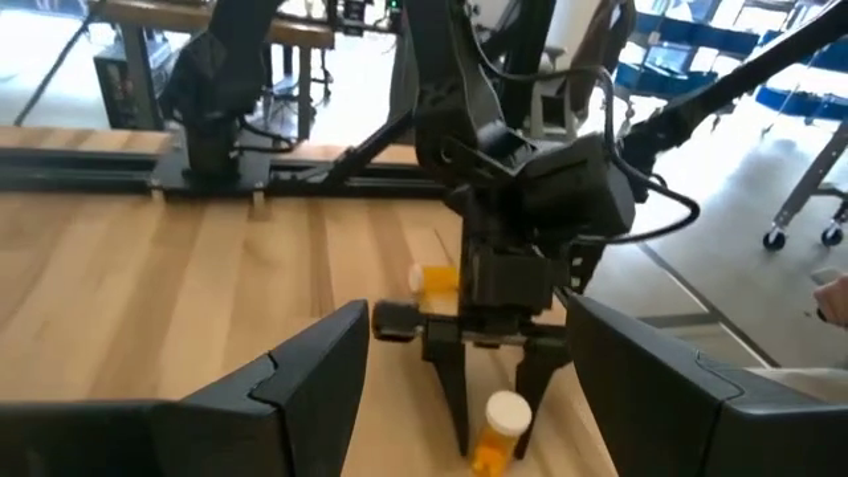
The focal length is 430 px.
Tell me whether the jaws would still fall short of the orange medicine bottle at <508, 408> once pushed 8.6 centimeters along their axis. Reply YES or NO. YES
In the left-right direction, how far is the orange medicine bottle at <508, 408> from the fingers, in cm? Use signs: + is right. +3.7
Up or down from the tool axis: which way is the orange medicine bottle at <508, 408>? down
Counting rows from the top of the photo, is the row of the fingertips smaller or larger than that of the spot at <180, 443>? smaller
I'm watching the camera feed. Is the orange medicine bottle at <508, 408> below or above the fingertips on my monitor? below
